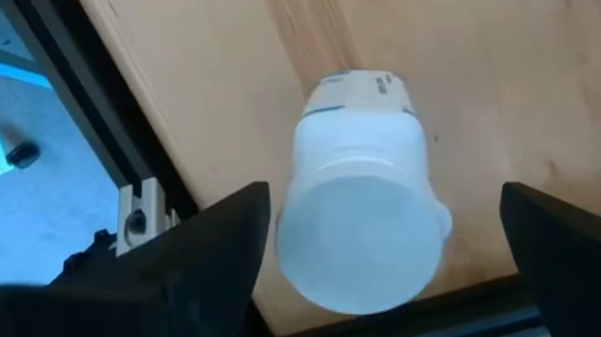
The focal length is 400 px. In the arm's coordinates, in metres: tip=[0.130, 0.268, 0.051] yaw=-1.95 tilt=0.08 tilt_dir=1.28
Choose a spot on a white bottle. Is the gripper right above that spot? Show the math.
White bottle: at (366, 222)
Spot straight below the gripper: (394, 197)
Offset right in the image ≈ -0.006 m
Offset up in the image ≈ 0.006 m, ignoring height (the point only appears below the landing spot because of the viewpoint)
Image right, in the arm's axes = (cos(yaw), sin(yaw)) = (cos(-1.95), sin(-1.95)) = (-0.370, -0.929)
Image up, in the arm's axes = (-sin(yaw), cos(yaw)) = (0.929, -0.370)
Move = offset right × image right + offset up × image up = -0.006 × (-0.370, -0.929) + 0.006 × (0.929, -0.370) = (0.008, 0.003) m
New position = tip + move = (0.130, 0.268) + (0.008, 0.003) = (0.138, 0.271) m
Distance to move = √(0.008² + 0.003²) = 0.009 m
Lined up (within 0.02 m)? 0.009 < 0.02, so yes
